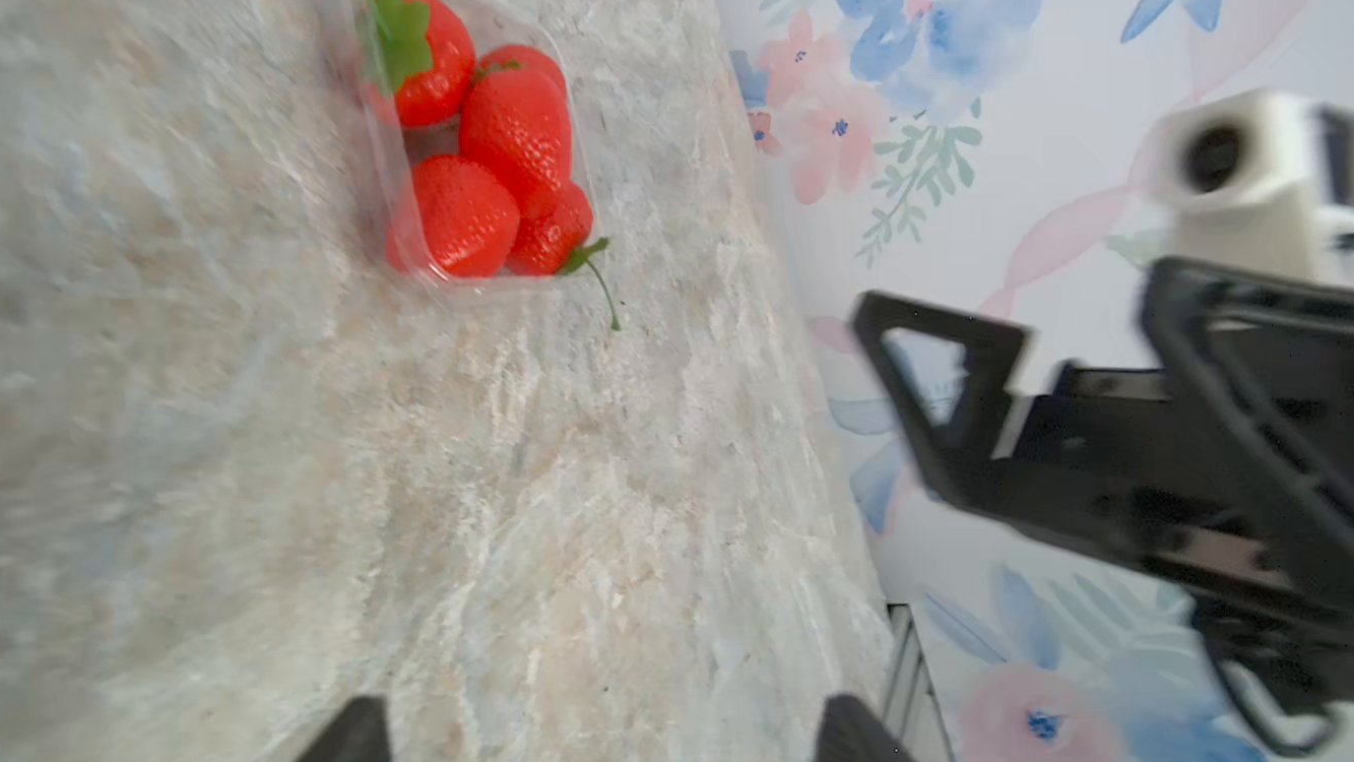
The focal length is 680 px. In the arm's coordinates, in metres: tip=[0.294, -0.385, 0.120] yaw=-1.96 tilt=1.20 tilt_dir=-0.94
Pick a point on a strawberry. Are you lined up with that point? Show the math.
Strawberry: pixel (469, 219)
Where the gripper would land if it went straight down: (223, 710)
Offset right in the picture ~ 0.025 m
Offset up in the picture ~ 0.121 m
Picture right, in the arm's axes = (cos(yaw), sin(yaw)) = (cos(-1.96), sin(-1.96)) = (-0.379, -0.925)
Picture up, in the arm's axes = (-sin(yaw), cos(yaw)) = (0.925, -0.379)
Move = offset right * picture right + offset up * picture up = 0.025 * (-0.379, -0.925) + 0.121 * (0.925, -0.379) = (0.102, -0.069) m
New position = tip + move = (0.294, -0.385) + (0.102, -0.069) = (0.396, -0.454) m
Distance to move = sqrt(0.102**2 + (-0.069)**2) = 0.123 m
Lined up (within 0.02 m)? 0.123 >= 0.02, so no
